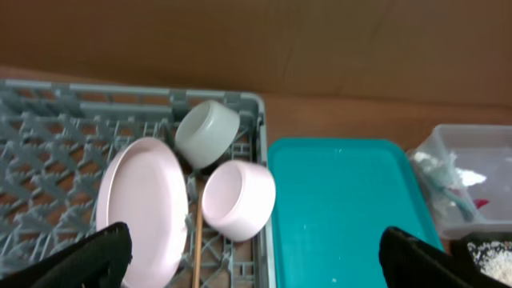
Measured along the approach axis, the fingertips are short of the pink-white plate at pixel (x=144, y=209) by 191 mm.
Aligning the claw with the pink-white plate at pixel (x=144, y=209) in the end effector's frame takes 144 mm left and 149 mm down.
